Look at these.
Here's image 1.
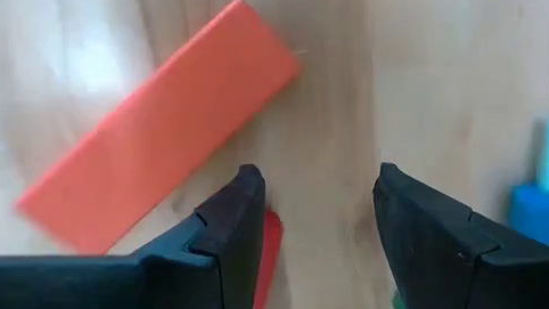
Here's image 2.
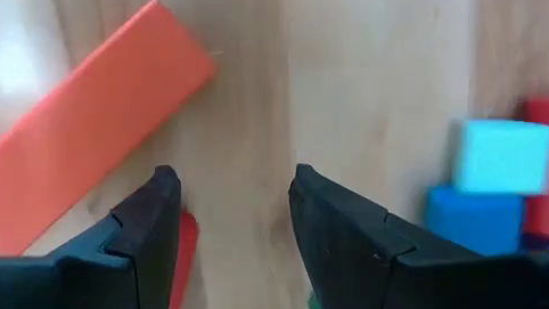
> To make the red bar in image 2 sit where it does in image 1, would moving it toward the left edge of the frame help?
no
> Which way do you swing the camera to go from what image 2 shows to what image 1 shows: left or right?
left
